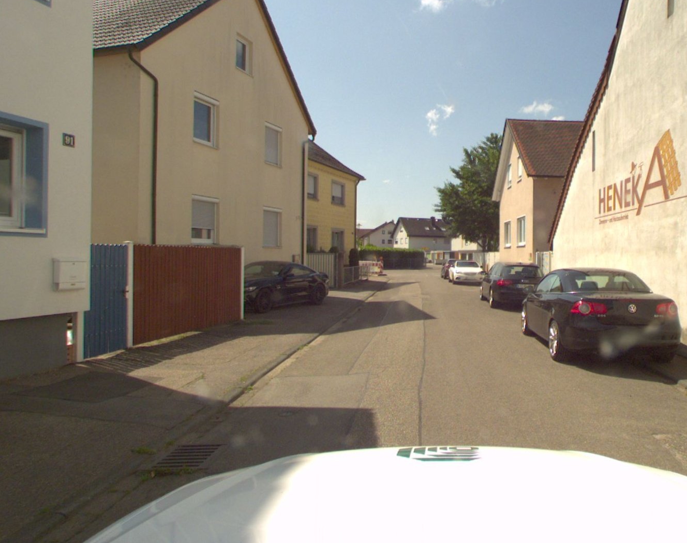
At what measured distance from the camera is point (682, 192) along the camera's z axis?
7086 mm

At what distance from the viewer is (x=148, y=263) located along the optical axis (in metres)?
9.15

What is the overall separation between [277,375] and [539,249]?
16.8 m

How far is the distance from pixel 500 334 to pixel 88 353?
271 inches

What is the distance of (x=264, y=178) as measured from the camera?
17.9 meters

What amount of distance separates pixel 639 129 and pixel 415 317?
659cm

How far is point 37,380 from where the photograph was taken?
6706 mm

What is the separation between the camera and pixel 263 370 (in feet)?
24.0

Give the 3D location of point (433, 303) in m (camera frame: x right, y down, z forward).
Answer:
(3.07, 1.05, 16.35)

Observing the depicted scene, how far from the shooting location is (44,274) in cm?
707

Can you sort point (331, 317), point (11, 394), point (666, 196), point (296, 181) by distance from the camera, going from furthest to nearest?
point (296, 181)
point (331, 317)
point (666, 196)
point (11, 394)

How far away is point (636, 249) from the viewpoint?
8931 mm

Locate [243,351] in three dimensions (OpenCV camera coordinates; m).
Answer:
(-1.52, 1.27, 8.58)

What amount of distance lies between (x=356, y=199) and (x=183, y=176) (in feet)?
64.4

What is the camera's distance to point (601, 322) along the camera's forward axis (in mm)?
6383

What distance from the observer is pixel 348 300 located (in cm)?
1824

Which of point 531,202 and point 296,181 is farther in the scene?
point 531,202

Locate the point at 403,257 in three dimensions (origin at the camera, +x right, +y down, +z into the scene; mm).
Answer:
(7602, -1710, 59731)

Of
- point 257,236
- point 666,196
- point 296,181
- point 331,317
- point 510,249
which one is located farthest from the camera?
point 510,249

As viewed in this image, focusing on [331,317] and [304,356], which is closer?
[304,356]

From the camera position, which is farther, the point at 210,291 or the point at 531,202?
the point at 531,202

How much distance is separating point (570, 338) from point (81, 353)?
686cm

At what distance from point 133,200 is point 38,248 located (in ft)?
22.2
